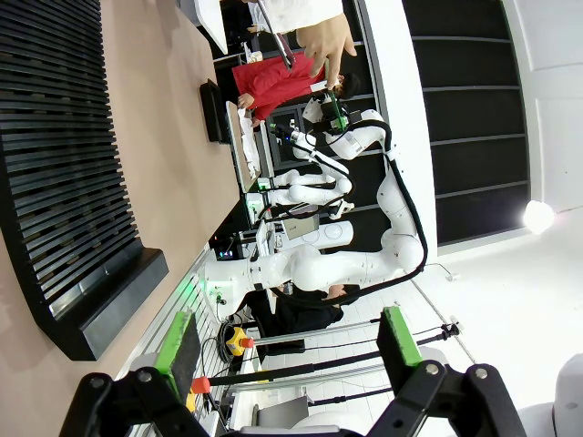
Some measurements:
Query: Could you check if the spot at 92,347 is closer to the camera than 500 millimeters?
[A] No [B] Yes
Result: [B] Yes
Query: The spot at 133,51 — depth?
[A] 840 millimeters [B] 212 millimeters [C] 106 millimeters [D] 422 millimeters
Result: [D] 422 millimeters
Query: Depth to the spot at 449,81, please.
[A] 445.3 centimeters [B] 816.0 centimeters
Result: [A] 445.3 centimeters
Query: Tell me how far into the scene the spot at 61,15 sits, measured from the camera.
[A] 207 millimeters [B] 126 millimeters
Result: [A] 207 millimeters
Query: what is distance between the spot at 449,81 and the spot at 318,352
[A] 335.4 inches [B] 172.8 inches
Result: [B] 172.8 inches
